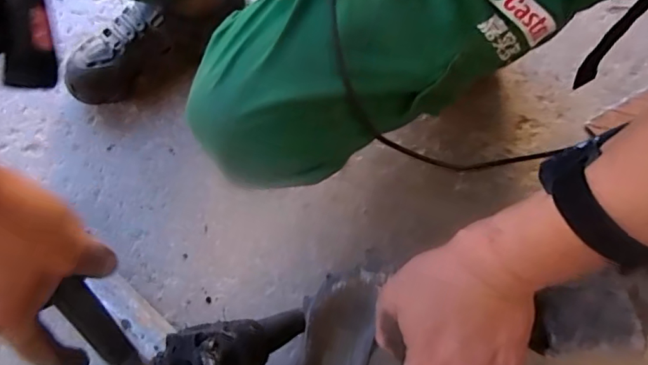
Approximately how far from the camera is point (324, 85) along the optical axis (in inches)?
15.79

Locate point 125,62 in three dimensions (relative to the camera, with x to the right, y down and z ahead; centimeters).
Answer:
(-25.1, -15.1, 59.3)

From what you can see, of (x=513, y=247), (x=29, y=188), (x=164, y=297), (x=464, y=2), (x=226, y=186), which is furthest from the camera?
(x=226, y=186)

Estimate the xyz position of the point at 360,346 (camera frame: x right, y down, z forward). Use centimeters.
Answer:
(2.9, 13.5, 40.7)

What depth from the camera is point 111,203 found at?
582 millimetres

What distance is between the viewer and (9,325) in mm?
246

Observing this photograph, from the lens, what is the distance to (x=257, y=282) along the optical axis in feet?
1.84

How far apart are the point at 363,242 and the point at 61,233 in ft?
1.29

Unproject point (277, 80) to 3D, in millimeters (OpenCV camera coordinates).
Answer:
(-40, -84, 405)

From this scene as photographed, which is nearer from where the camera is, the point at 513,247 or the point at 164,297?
the point at 513,247

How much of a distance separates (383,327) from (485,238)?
4.06 inches

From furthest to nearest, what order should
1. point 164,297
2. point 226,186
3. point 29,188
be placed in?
point 226,186
point 164,297
point 29,188

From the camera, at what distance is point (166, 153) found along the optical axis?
0.61 metres

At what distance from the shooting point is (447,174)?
0.63m

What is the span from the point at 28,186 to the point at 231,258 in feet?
1.14

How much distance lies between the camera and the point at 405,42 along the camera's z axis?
0.40 metres

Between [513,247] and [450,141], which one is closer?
[513,247]

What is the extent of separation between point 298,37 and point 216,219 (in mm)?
270

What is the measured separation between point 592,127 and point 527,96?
0.281 feet

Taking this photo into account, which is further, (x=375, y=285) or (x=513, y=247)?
(x=375, y=285)

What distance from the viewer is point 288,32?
405mm

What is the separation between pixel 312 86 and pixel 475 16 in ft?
0.43

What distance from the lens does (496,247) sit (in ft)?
1.09
